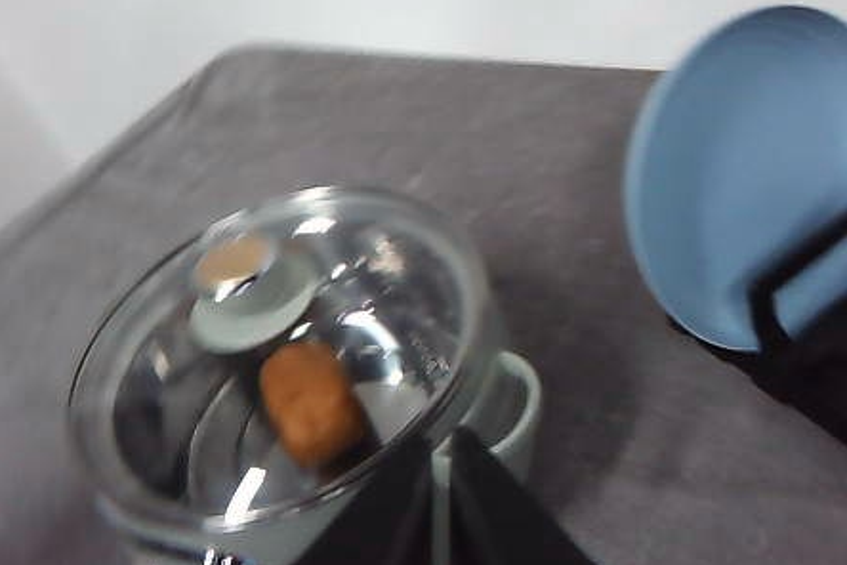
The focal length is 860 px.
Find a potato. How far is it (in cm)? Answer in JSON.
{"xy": [313, 401], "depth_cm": 48.9}
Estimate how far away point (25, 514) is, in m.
0.615
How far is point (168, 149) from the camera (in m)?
0.956
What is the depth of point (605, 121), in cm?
76.5
